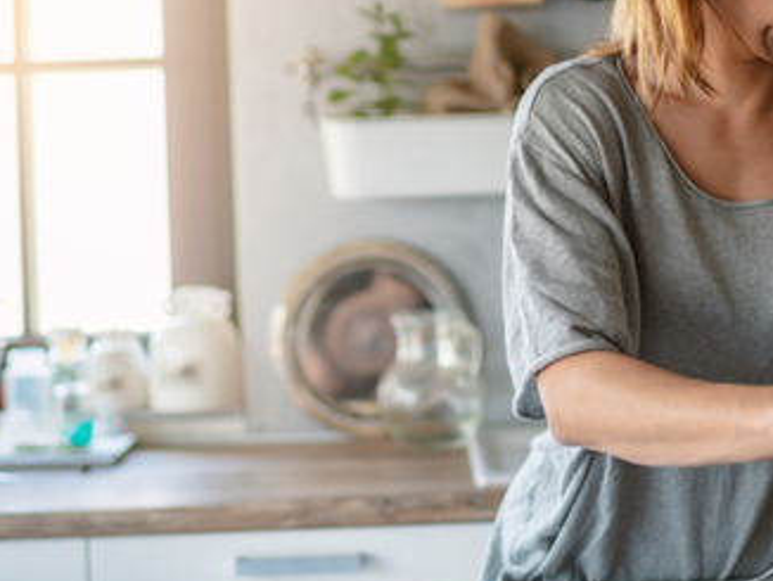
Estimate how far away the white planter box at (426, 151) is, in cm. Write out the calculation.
Edge pixels: (323, 154), (509, 151)
Physical span ≈ 33.5 cm
Span in the image = sqrt((509 - 323)^2 + (154 - 151)^2) = 186 px
Focal length ≈ 1420 px
Depth = focal length * physical span / span in the image = 1420 * 33.5 / 186 = 255.8 cm
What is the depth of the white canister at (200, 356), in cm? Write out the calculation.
Edge pixels: (195, 285), (195, 413)
Physical span ≈ 24.1 cm
Span in the image = 413 - 285 = 128 px
Depth = focal length * physical span / span in the image = 1420 * 24.1 / 128 = 267.4 cm
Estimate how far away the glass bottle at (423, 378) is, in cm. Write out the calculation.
Edge pixels: (429, 311), (429, 445)
Physical span ≈ 23.8 cm
Span in the image = 445 - 311 = 134 px
Depth = focal length * physical span / span in the image = 1420 * 23.8 / 134 = 252.2 cm
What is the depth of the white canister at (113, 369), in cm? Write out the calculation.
Edge pixels: (117, 332), (117, 415)
Physical span ≈ 15.8 cm
Span in the image = 415 - 332 = 83 px
Depth = focal length * physical span / span in the image = 1420 * 15.8 / 83 = 270.3 cm
